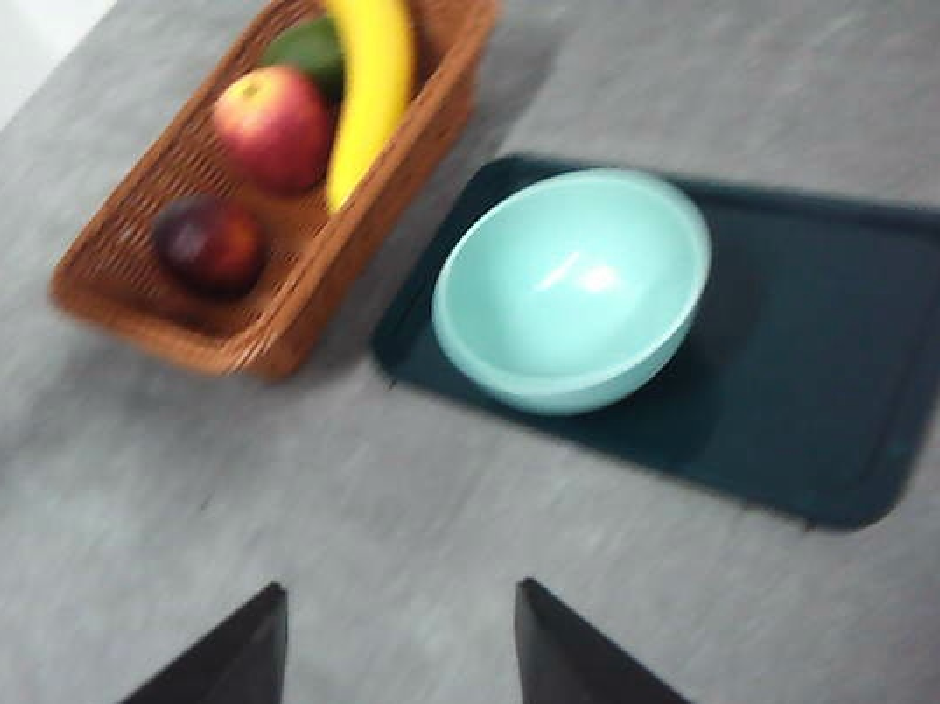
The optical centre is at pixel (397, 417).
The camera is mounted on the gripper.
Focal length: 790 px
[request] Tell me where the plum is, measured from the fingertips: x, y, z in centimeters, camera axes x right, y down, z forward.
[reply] [-11.2, -13.4, 34.6]
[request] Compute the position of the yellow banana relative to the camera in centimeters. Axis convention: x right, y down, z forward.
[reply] [-1.6, -20.4, 47.6]
